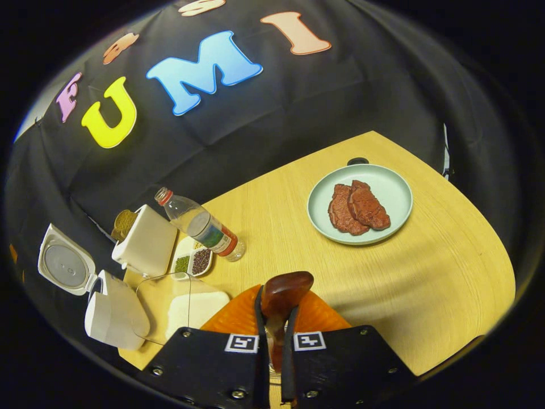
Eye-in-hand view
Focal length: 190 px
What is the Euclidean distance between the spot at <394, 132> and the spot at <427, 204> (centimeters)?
approx. 46.5 centimeters
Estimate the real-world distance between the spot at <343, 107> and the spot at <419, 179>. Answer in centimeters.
approx. 38.9 centimeters
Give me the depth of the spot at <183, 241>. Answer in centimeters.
approx. 49.3 centimeters
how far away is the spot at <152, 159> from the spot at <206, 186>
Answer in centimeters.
approx. 25.4 centimeters
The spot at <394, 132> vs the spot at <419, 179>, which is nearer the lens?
the spot at <419, 179>
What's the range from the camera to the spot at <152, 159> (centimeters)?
approx. 57.5 centimeters
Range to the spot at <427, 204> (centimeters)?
approx. 23.2 centimeters
